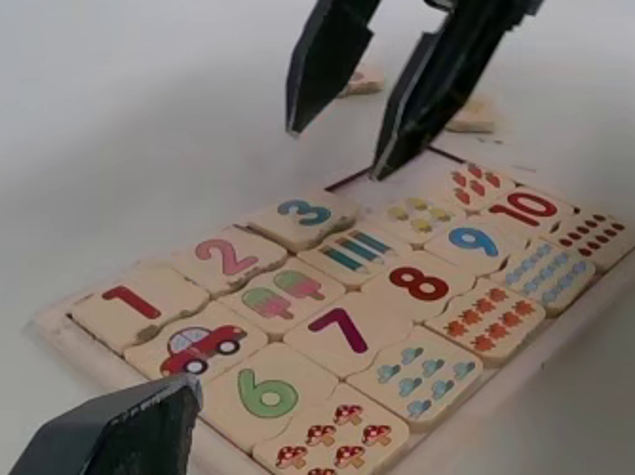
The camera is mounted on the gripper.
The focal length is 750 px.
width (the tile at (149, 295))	1.4 inches.
